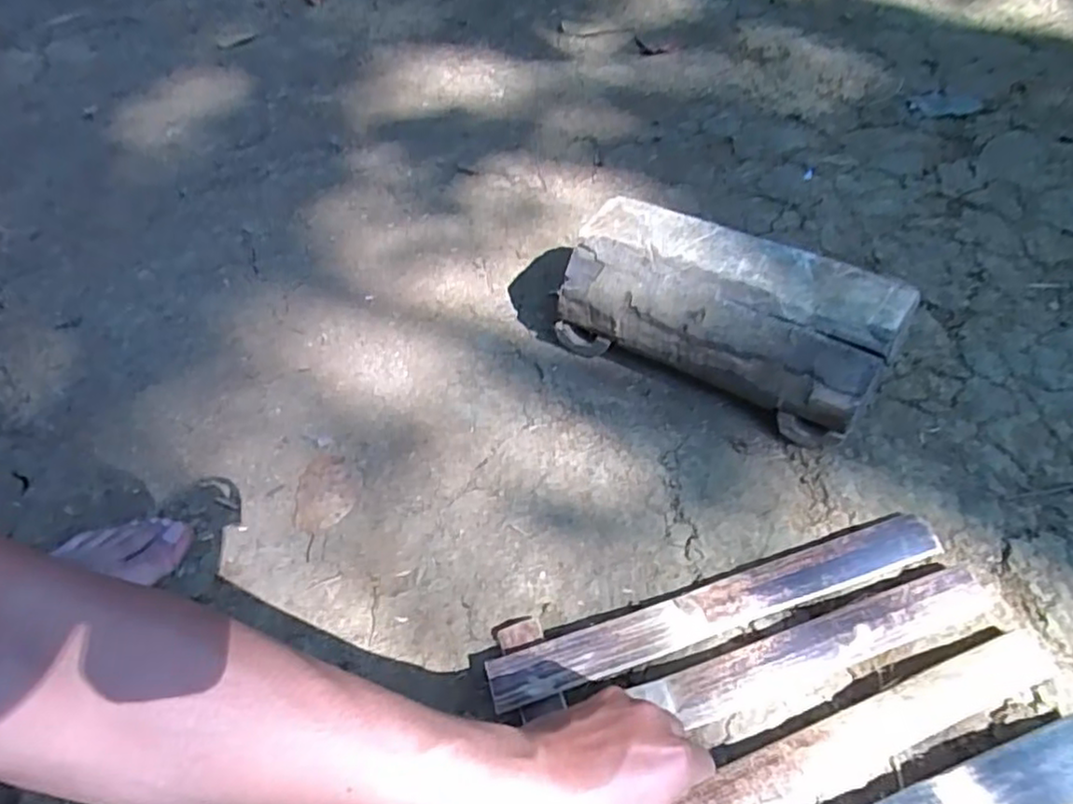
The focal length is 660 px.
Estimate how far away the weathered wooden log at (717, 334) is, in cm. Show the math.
Endpoints: (564, 272), (882, 377)
Physical size ≈ 31.1 cm
Apparent size = √((882 − 564)² + (377 − 272)²) = 335 px
Depth = focal length × physical size ÷ apparent size = 660 × 31.1 ÷ 335 = 61.3 cm
